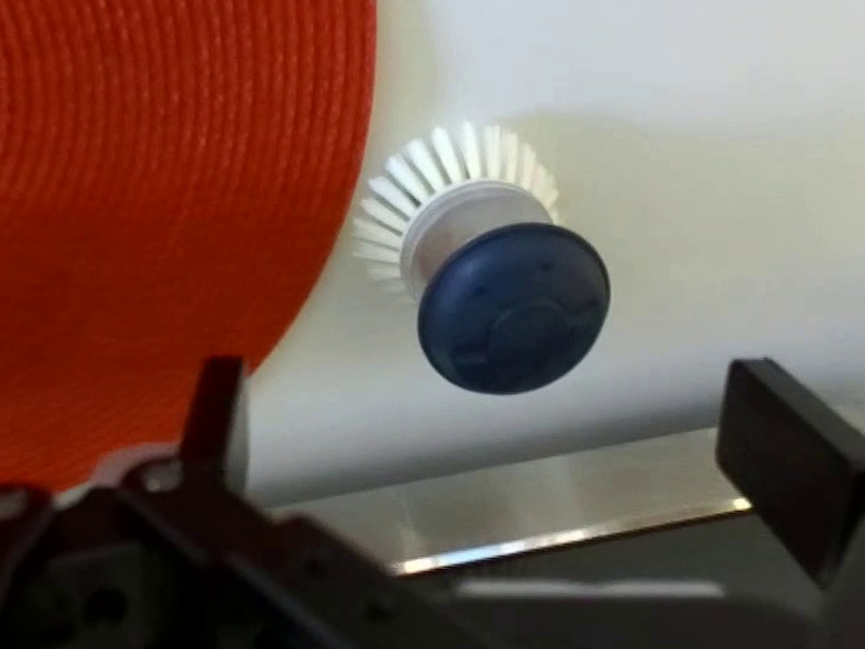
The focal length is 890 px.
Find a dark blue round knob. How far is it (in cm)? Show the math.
Position in the image: (517, 296)
Endpoints: (420, 308), (607, 308)
Size in pixels = 607 − 420 = 187 px
True size ≈ 5.4 cm
Distance = focal length × true size / size in pixels = 890 × 5.4 / 187 = 25.7 cm
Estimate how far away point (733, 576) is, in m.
0.298
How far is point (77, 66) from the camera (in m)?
0.273
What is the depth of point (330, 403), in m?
0.352
